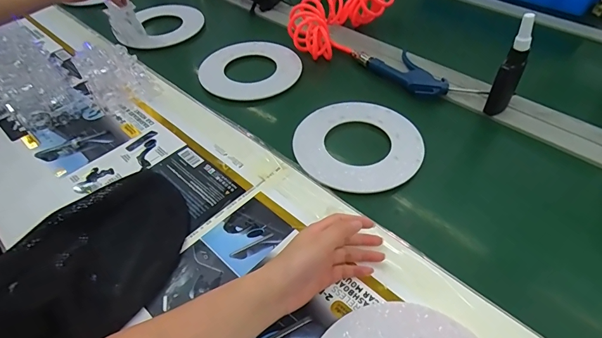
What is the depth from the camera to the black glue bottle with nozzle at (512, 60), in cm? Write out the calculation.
Opposite edges: (535, 14), (490, 116)
Physical span across the view ≈ 16.8 cm
Span in the image = √((535 − 490)² + (116 − 14)²) = 111 px
Focal length ≈ 380 px
Distance = focal length × physical span / span in the image = 380 × 16.8 / 111 = 57.5 cm
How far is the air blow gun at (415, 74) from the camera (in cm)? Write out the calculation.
Opposite edges: (352, 54), (489, 93)
Physical span across the view ≈ 25.9 cm
Span in the image = √((489 − 352)² + (93 − 54)²) = 142 px
Distance = focal length × physical span / span in the image = 380 × 25.9 / 142 = 69.3 cm
